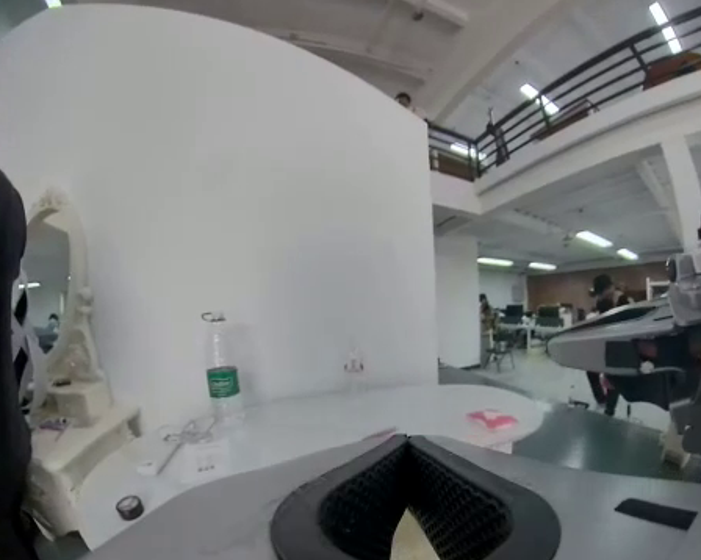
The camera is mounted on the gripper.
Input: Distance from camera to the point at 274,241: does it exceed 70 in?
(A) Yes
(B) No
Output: (B) No
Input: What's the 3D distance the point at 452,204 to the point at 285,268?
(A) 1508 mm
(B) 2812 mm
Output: (B) 2812 mm
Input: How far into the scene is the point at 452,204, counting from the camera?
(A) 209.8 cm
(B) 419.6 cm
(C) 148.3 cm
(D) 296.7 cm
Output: (D) 296.7 cm
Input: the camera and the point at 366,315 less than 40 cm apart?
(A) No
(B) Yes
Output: (A) No
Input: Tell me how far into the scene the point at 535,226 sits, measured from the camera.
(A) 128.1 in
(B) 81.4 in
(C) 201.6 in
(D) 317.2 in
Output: (A) 128.1 in
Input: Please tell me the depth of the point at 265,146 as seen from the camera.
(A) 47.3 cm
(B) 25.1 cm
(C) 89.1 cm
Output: (C) 89.1 cm
